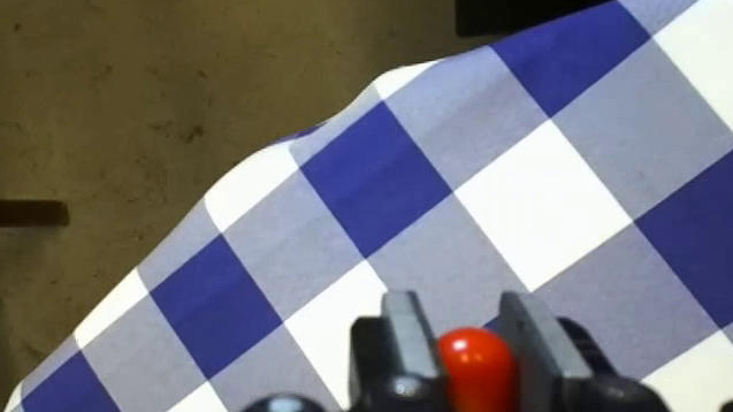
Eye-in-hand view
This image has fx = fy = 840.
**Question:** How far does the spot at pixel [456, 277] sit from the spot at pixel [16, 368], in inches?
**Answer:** ~43.4 in.

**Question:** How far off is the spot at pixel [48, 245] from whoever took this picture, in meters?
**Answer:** ~1.221 m.

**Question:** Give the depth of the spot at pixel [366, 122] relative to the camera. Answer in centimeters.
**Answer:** ~31.6 cm.

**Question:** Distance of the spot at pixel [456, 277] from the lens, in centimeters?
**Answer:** ~30.4 cm.

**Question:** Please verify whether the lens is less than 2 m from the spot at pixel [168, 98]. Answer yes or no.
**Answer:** Yes.

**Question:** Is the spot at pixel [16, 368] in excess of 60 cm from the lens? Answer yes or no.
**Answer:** Yes.

